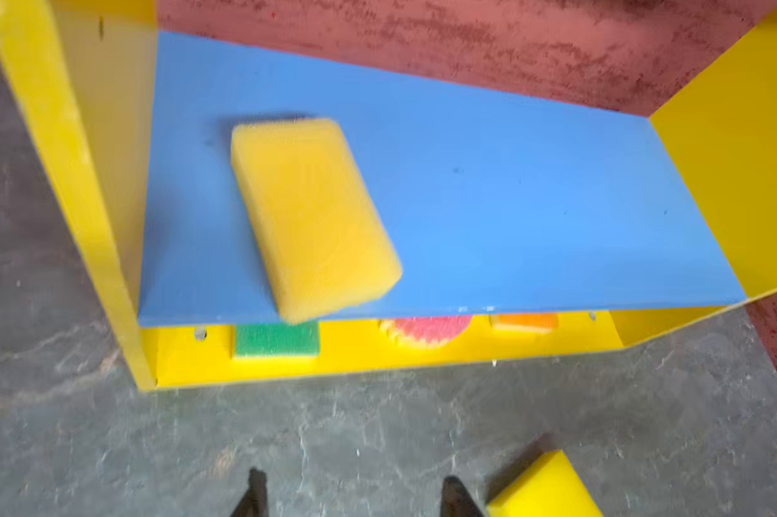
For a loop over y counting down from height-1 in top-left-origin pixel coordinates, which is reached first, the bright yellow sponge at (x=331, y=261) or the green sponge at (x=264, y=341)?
the green sponge
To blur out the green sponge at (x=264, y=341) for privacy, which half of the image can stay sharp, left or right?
right
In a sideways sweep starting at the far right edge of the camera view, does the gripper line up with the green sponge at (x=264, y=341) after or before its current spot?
after
